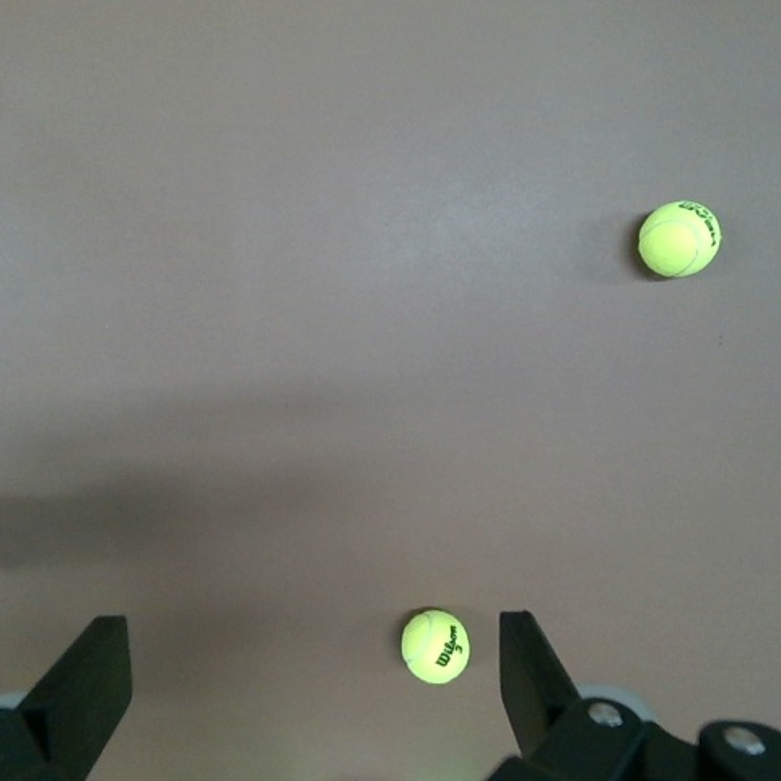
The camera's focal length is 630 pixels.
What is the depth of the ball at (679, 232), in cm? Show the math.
Physical size ≈ 6.3 cm
Edges: (679, 202), (679, 275)
Size in pixels = 275 − 202 = 73 px
Distance from the camera = focal length × physical size ÷ size in pixels = 630 × 6.3 ÷ 73 = 54.4 cm
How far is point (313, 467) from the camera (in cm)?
64.2
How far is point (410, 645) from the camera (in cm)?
61.9
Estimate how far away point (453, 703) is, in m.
0.682
